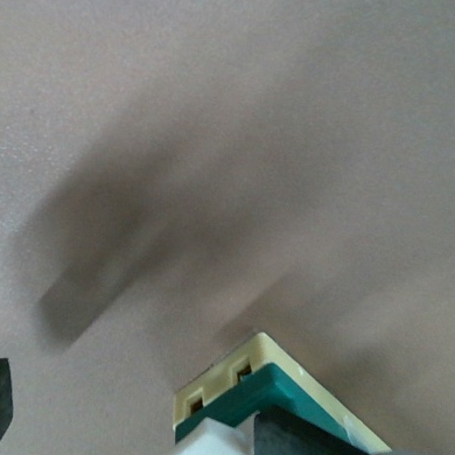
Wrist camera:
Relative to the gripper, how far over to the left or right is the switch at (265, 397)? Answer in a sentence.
With respect to the gripper tips, the lateral displacement of the switch at (265, 397) is 3.8 cm right.
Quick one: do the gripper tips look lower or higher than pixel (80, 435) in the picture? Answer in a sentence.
The gripper tips are higher in the picture.
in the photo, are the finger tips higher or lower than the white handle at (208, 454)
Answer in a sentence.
The finger tips are higher in the photo.
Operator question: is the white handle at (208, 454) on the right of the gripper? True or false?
True.
